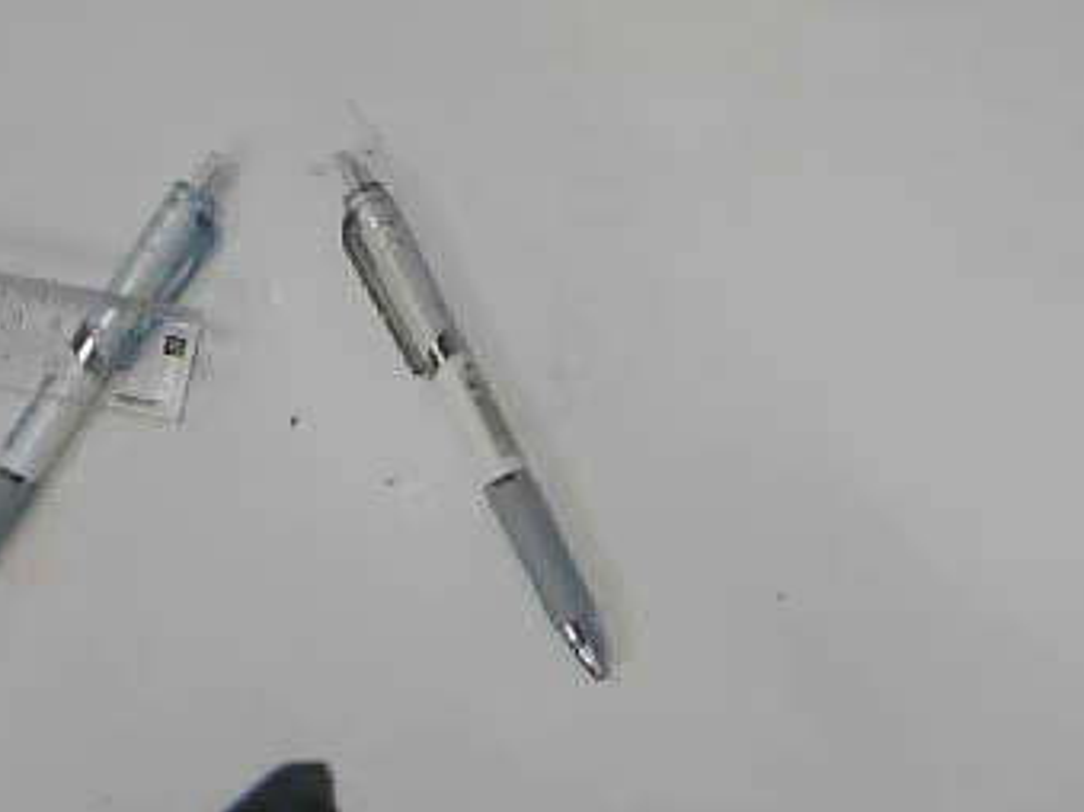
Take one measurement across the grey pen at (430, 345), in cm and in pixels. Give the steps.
Actual span ≈ 15.2 cm
Opposite edges: (336, 156), (598, 680)
Apparent span = √((598 - 336)² + (680 - 156)²) = 586 px
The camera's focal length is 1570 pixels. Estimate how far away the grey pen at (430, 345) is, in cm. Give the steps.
Distance from the camera = focal length · actual span / apparent span = 1570 · 15.2 / 586 = 40.7 cm
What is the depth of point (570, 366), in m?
0.404
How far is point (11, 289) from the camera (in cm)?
40.3
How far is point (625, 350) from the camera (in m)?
0.404
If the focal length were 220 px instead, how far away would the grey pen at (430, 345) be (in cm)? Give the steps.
Distance from the camera = focal length · actual span / apparent span = 220 · 15.2 / 586 = 5.7 cm
